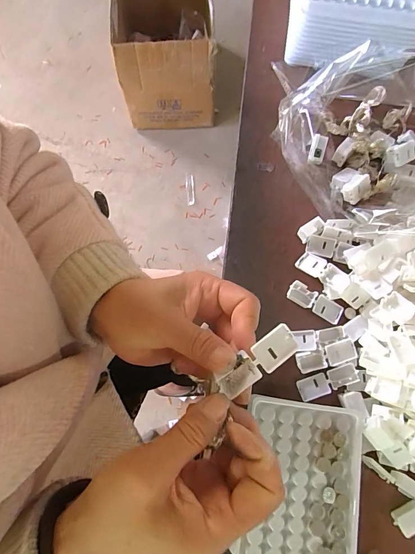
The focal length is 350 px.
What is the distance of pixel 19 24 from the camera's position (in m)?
1.33

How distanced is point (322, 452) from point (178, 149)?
1102 mm

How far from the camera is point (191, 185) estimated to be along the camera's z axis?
117.3 centimetres

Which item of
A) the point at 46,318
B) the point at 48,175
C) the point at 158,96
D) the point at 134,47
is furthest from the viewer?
the point at 158,96

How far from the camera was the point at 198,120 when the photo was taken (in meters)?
1.18

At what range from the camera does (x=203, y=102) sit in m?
1.11

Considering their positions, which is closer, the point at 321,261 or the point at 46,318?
the point at 46,318

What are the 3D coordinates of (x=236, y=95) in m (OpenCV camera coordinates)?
(0.107, -0.665, 1.307)

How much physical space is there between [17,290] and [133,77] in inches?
37.98

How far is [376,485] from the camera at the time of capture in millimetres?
307

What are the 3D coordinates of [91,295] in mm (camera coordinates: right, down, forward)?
(-84, 13, 255)

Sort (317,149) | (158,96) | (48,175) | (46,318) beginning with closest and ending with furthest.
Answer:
(46,318) < (48,175) < (317,149) < (158,96)

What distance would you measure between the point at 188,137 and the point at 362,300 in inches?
40.52

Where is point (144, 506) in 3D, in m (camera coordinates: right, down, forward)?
(-0.031, 0.115, 0.173)

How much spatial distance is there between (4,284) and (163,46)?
92.7cm

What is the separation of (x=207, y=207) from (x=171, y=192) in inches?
5.14

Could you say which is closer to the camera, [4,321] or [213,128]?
[4,321]

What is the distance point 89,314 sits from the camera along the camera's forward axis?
0.26 metres

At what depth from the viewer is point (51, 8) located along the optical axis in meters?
1.35

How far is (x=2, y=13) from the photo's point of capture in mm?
1356

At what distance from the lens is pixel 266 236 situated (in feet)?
1.18

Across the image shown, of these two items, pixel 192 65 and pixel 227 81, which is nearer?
pixel 192 65

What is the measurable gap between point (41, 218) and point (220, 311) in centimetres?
16.8
